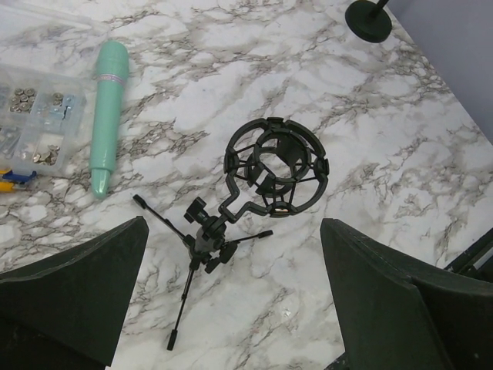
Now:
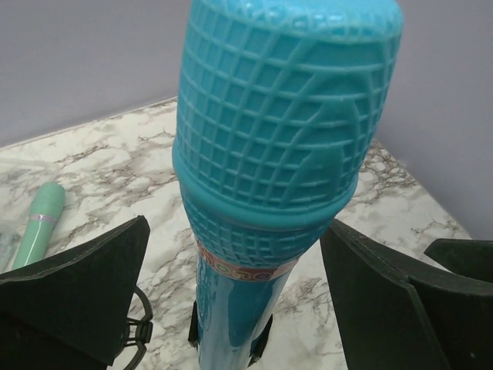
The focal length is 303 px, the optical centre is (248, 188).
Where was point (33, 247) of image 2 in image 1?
[111, 110]
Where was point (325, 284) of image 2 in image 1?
[382, 168]
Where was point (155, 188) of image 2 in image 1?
[220, 65]
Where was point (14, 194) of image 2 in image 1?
[62, 53]
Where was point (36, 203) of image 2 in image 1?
[104, 62]
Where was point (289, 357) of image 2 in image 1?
[359, 224]
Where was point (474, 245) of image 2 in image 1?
out of view
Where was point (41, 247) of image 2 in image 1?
[118, 111]
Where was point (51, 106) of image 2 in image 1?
out of view
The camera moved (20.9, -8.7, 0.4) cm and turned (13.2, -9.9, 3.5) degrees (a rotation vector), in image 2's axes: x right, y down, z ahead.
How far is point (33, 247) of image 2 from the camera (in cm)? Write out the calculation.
Match in image 1: (111, 110)
Lens distortion: small
Without the rotation = (111, 110) rotated by (-13.2, 9.9, -3.5) degrees = (171, 190)
Disparity in x = 171 - 33 = 138 px
Pixels from centre = 171 - 248 = -77 px
Depth = (focal length * move right - pixels from centre * move ahead) / disparity = (303 * 20.9 - (-77) * 0.4) / 138 = (6332.7 - (-30.8)) / 138 = 6363.5 / 138 = 46.1 cm
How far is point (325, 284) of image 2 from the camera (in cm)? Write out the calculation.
Match in image 1: (382, 168)
Lens distortion: small
Without the rotation = (382, 168) rotated by (-13.2, 9.9, -3.5) degrees = (453, 229)
Disparity in x = 453 - 325 = 128 px
Pixels from centre = 453 - 248 = 205 px
Depth = (focal length * move right - pixels from centre * move ahead) / disparity = (303 * 20.9 - 205 * 0.4) / 128 = (6332.7 - 82) / 128 = 6250.7 / 128 = 48.8 cm
